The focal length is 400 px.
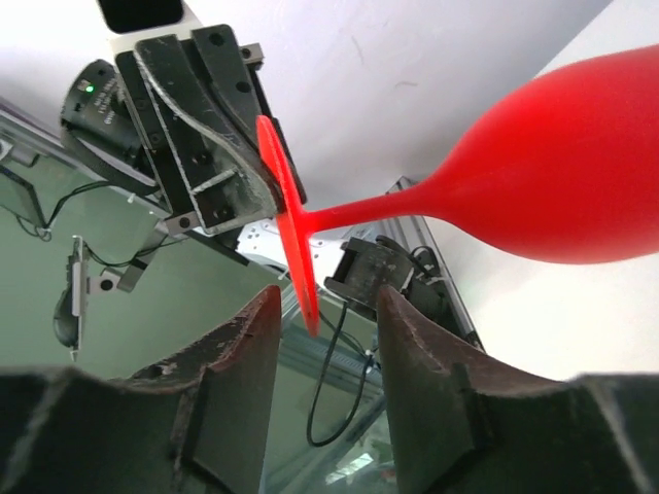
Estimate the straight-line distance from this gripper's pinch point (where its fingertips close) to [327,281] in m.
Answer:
0.30

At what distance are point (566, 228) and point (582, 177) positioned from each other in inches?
0.67

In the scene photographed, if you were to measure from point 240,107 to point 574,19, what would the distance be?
638 mm

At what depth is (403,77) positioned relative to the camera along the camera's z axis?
0.64m

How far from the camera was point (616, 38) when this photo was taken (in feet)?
1.63

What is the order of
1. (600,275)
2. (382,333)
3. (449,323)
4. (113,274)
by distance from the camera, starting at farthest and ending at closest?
(113,274) > (449,323) > (600,275) > (382,333)

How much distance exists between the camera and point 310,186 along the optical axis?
75.7 cm

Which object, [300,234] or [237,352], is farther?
[300,234]

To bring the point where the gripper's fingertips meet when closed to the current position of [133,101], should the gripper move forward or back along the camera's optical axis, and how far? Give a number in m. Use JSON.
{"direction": "forward", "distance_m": 0.051}

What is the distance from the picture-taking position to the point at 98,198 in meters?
0.71

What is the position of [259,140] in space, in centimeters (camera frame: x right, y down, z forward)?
(-2.8, -4.1, 15.6)

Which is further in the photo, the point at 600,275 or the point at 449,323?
the point at 449,323

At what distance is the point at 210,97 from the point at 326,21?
475mm

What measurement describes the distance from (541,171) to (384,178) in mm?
635

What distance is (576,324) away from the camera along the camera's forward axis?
367mm

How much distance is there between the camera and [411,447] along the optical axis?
81mm

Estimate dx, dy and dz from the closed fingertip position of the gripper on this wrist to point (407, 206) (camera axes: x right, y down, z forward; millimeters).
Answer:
(28, -31, -8)

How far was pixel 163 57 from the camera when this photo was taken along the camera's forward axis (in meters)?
0.19

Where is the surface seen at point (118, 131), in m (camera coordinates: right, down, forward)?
(-0.139, -0.075, 0.260)

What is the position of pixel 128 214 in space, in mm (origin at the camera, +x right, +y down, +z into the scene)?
(-373, -59, 730)

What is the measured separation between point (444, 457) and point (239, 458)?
38mm

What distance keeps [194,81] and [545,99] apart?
0.489ft

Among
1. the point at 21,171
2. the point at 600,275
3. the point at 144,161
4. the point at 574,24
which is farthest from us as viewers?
the point at 21,171

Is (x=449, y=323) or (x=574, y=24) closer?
(x=449, y=323)

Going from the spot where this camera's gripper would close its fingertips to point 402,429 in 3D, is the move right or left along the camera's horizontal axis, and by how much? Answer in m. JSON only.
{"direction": "right", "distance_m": 0.017}

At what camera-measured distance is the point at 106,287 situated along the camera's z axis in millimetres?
786

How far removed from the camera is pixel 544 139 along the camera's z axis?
126 millimetres
